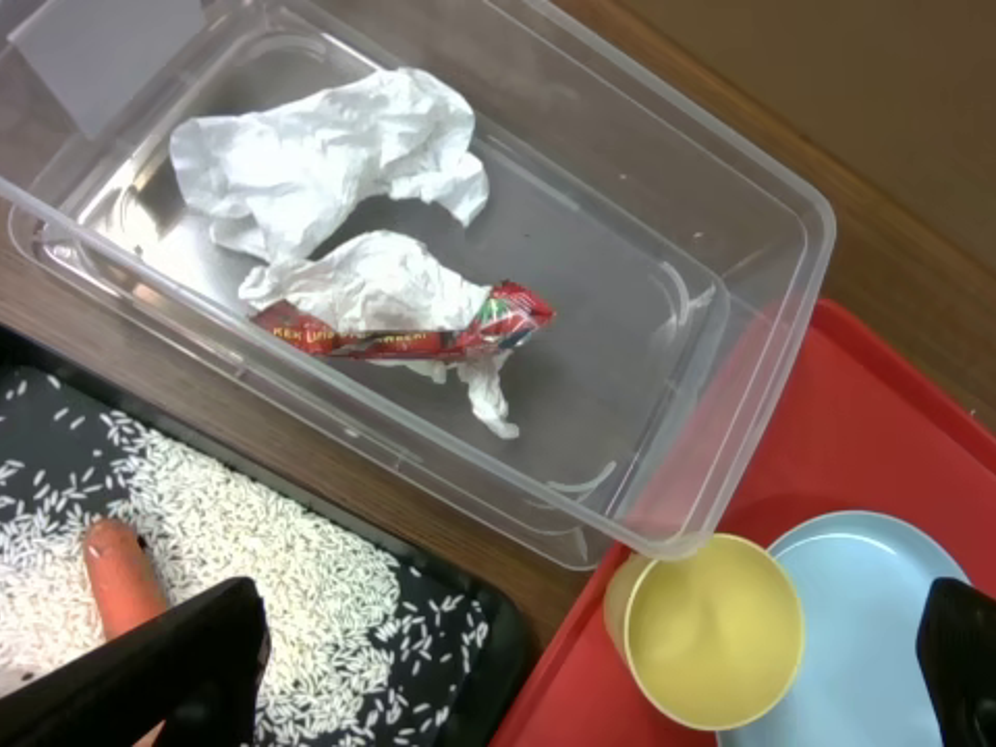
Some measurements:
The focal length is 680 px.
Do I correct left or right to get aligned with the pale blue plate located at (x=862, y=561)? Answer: right
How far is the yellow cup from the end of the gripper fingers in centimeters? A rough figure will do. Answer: 22 cm
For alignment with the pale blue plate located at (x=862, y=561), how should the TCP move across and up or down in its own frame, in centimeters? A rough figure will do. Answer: right by 15 cm and down by 20 cm
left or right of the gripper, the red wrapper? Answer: left
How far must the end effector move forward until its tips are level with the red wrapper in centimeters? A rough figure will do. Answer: 21 cm
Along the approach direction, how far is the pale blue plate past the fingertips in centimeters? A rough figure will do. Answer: 24 cm
